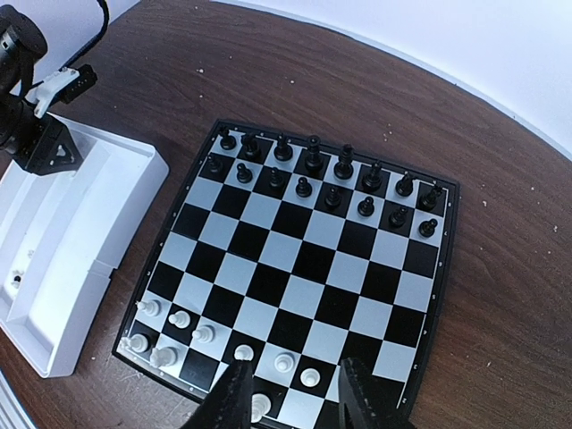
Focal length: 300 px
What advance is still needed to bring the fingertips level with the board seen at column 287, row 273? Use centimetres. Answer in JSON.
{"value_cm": 16}
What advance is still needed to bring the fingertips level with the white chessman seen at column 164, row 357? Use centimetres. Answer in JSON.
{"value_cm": 9}
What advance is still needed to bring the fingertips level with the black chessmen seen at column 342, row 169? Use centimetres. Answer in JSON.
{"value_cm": 22}
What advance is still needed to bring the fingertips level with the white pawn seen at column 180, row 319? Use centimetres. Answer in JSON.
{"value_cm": 12}
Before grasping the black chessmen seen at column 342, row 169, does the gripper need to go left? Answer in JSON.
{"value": false}
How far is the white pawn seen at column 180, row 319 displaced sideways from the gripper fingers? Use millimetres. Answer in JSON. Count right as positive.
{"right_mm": -97}
